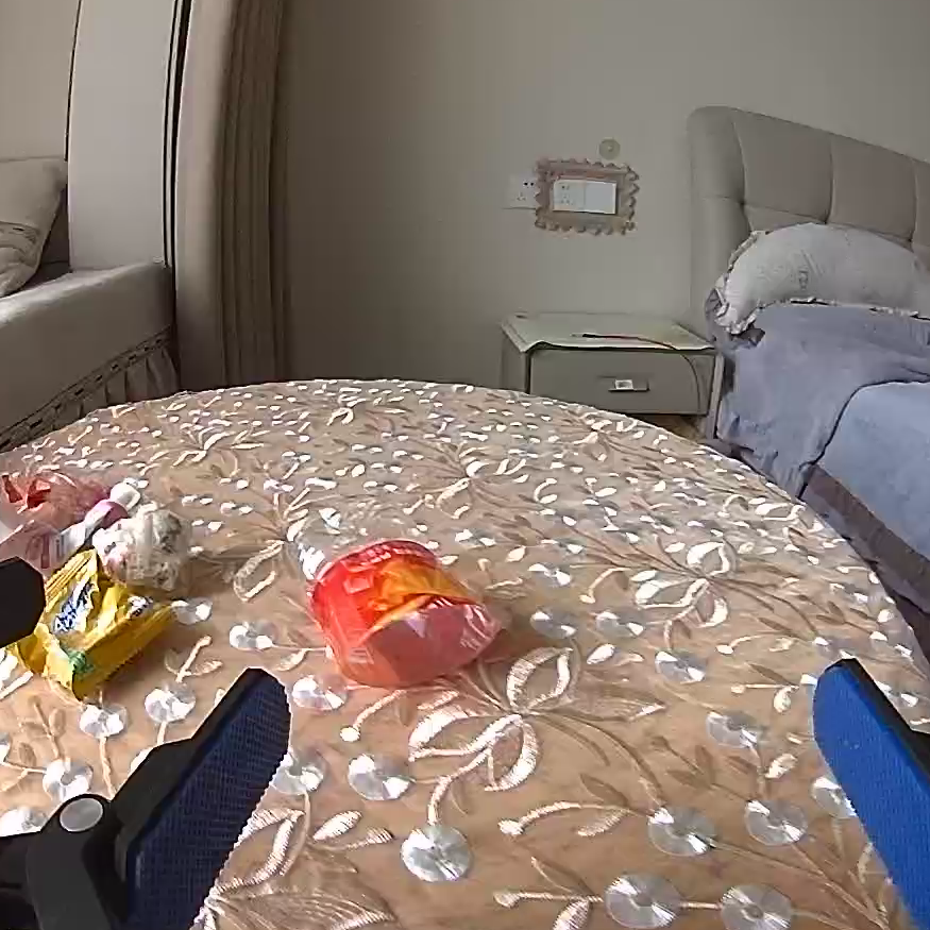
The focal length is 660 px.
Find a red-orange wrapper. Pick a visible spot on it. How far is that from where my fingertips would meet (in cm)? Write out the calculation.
Where the fingertips would meet: pixel (557, 674), depth ≈ 12.9 cm
Red-orange wrapper: pixel (399, 610), depth ≈ 26.2 cm
Forward = object depth - fingertip depth = 26.2 - 12.9 = 13.3 cm
Right of the fingertips ≈ -6.4 cm
Down from the fingertips ≈ 1.1 cm
Straight-line distance = √(forward² + right² + down²) = √(13.3² + (-6.4)² + 1.1²) = 14.8 cm
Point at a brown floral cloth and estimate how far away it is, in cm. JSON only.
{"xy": [553, 806], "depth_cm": 22.5}
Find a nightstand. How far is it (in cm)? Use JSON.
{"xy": [607, 360], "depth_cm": 143.4}
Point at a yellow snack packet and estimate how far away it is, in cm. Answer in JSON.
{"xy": [90, 616], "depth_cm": 27.4}
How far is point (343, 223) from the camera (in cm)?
149.2
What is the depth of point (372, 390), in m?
0.68
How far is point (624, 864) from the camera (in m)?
0.20
